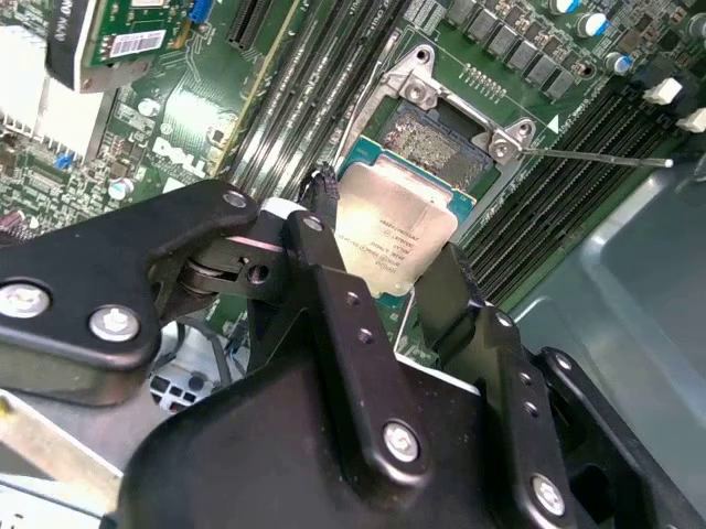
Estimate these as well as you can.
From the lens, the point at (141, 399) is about 6.6 centimetres away.
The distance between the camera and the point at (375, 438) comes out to 6.1 centimetres.
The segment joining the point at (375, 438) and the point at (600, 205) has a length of 19.8 centimetres.
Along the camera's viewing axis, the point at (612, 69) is 17.5 centimetres out.
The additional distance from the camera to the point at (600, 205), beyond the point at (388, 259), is 5.2 centimetres.
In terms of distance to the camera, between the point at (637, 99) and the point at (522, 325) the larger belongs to the point at (522, 325).
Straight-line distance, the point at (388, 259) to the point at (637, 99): 12.7 centimetres.
